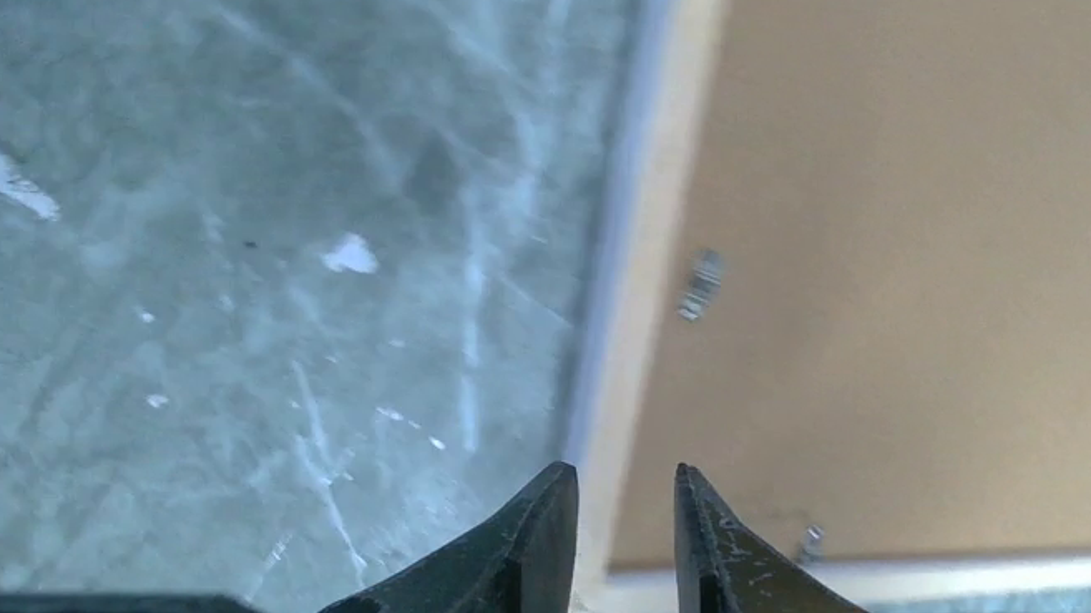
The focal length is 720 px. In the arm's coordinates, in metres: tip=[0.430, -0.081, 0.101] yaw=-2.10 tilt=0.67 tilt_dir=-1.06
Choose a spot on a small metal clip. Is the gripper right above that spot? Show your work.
Small metal clip: pixel (704, 279)
Where the gripper would land: (531, 365)
Error right in the picture ≈ 0.055 m
Error up in the picture ≈ 0.025 m
Picture right, in the arm's axes = (cos(yaw), sin(yaw)) = (cos(-2.10), sin(-2.10)) = (-0.505, -0.863)
Picture up, in the arm's axes = (-sin(yaw), cos(yaw)) = (0.863, -0.505)
Move = error right · picture right + error up · picture up = 0.055 · (-0.505, -0.863) + 0.025 · (0.863, -0.505) = (-0.006, -0.060) m
Goal = tip + move = (0.430, -0.081) + (-0.006, -0.060) = (0.424, -0.141) m
Length of the move = √((-0.006)² + (-0.060)²) = 0.060 m
Lined up (within 0.02 m)? 0.060 ≥ 0.02, so no
